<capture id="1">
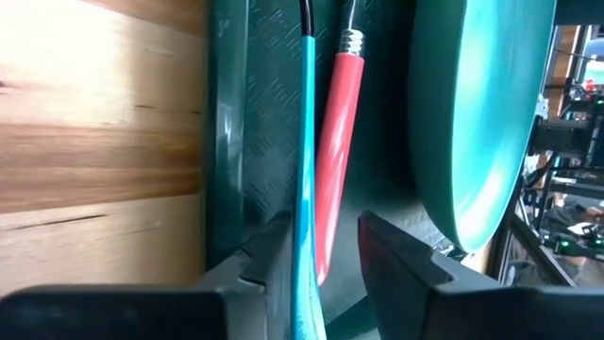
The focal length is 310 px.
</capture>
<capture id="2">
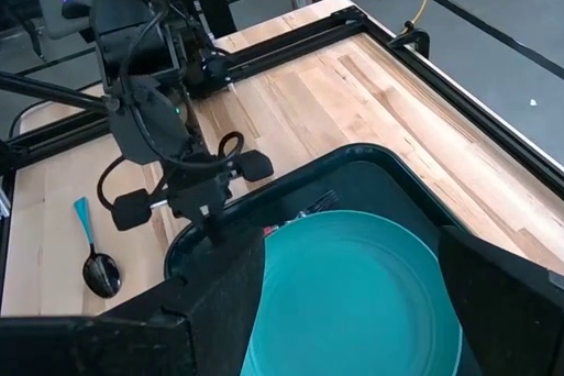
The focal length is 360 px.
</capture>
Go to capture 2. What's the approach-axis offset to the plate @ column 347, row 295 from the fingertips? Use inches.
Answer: Approx. 9.7 inches.
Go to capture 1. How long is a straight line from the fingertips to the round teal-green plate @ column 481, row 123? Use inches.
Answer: 8.2 inches.
